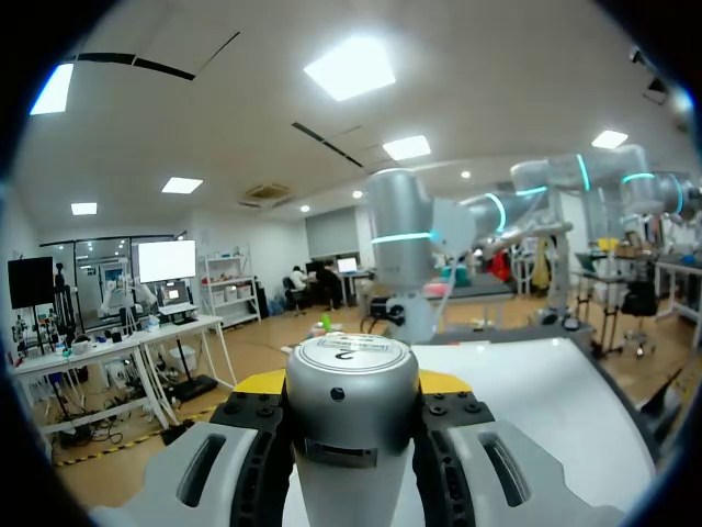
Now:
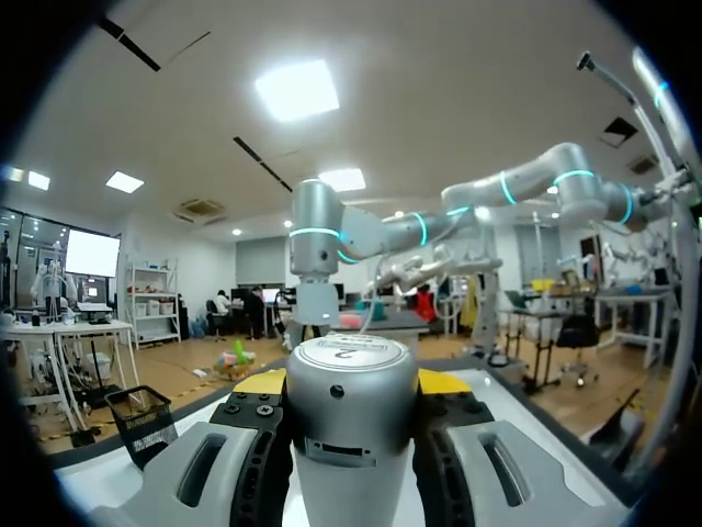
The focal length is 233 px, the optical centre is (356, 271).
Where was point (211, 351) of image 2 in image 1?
[292, 327]
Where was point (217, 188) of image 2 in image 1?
[281, 171]
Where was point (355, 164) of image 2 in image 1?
[419, 131]
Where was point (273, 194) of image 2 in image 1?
[339, 169]
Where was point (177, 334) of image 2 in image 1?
[256, 314]
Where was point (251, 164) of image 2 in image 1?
[313, 144]
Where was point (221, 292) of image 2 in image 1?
[296, 268]
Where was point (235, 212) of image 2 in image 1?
[301, 191]
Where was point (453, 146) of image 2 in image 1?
[511, 106]
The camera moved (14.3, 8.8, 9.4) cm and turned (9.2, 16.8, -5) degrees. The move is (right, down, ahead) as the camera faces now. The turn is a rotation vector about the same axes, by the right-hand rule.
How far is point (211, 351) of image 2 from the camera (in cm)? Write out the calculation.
Match in image 1: (292, 327)
Lens distortion: too large to triangulate
Depth by eye ≈ 323.5 cm
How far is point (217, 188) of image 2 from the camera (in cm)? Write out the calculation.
Match in image 1: (281, 171)
Lens distortion: too large to triangulate
Depth by eye ≈ 295.6 cm
